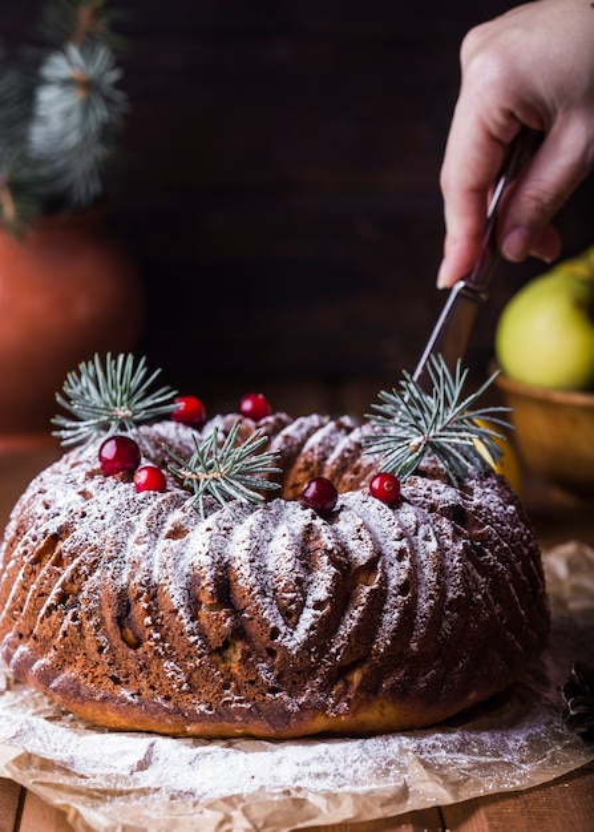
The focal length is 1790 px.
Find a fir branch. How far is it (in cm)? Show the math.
Location: (76, 121)
Edge pixels: (67, 204), (84, 44)
Apparent size = √((84 - 67)² + (204 - 44)²) = 161 px
True size ≈ 9.7 cm
Distance = focal length · true size / apparent size = 1790 · 9.7 / 161 = 107.8 cm
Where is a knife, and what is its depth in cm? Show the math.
Location: (481, 273)
Edge pixels: (425, 384), (529, 132)
Apparent size = √((529 - 425)² + (384 - 132)²) = 273 px
True size ≈ 12.7 cm
Distance = focal length · true size / apparent size = 1790 · 12.7 / 273 = 83.3 cm
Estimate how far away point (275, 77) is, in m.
1.171
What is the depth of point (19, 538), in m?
0.736
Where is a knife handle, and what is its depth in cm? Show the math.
Location: (504, 181)
Edge pixels: (475, 289), (528, 128)
Apparent size = √((528 - 475)² + (289 - 128)²) = 169 px
True size ≈ 7.9 cm
Distance = focal length · true size / apparent size = 1790 · 7.9 / 169 = 83.7 cm
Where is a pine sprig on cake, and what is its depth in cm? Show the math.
Location: (435, 424)
Edge pixels: (366, 440), (506, 421)
Apparent size = √((506 - 366)² + (440 - 421)²) = 141 px
True size ≈ 6.0 cm
Distance = focal length · true size / apparent size = 1790 · 6.0 / 141 = 76.2 cm
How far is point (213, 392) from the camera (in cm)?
121.9
